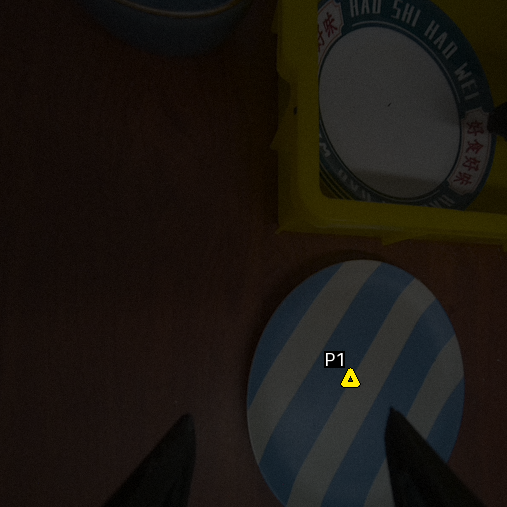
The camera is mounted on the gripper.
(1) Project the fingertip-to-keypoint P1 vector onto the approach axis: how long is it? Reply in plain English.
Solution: 11.8 centimeters more.
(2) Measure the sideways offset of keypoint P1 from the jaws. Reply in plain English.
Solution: 5.3 centimeters to the right, approximately.
